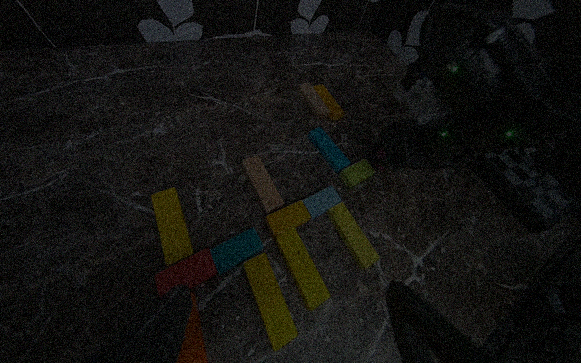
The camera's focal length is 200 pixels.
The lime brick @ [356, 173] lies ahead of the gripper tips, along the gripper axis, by 252 mm.
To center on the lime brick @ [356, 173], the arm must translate right.
